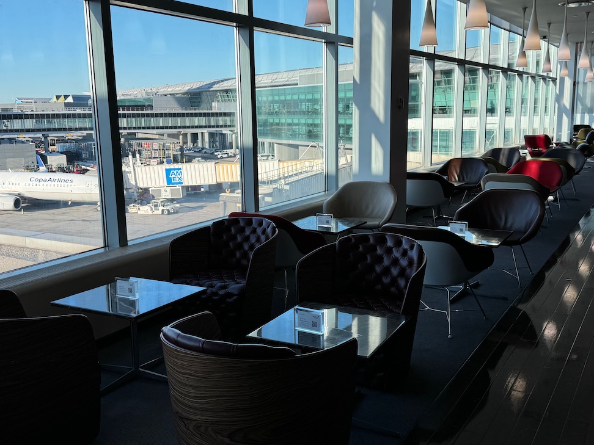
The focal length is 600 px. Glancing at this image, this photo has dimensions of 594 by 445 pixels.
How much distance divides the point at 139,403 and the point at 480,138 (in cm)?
1202

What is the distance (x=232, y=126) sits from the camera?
645 cm

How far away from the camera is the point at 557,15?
1299cm

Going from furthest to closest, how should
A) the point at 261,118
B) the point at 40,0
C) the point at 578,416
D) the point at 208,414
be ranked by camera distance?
the point at 261,118 > the point at 40,0 > the point at 578,416 > the point at 208,414

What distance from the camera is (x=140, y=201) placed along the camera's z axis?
5.37 meters

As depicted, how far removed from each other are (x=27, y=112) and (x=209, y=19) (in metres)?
2.09

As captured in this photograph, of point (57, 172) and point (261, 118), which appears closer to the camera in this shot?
point (57, 172)

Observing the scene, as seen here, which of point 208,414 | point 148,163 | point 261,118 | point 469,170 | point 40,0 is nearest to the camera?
point 208,414

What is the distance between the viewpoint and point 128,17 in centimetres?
512

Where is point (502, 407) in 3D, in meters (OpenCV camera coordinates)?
(1.19, 1.08, 3.48)

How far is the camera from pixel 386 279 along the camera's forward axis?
13.3 feet

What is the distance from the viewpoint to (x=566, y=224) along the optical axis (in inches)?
353

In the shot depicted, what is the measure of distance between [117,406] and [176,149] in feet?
9.65

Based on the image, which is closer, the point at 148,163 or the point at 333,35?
the point at 148,163

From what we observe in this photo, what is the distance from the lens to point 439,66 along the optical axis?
37.3 ft

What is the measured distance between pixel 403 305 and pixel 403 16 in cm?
468

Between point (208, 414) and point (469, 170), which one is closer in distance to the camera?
point (208, 414)

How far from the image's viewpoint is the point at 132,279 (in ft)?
13.3

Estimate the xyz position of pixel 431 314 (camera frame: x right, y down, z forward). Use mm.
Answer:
(1160, 794, 5183)

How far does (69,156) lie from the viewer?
4822 mm

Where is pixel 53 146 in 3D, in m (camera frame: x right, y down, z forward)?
(-1.91, -0.59, 4.72)

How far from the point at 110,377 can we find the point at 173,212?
2.17 m

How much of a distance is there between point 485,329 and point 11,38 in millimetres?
4180
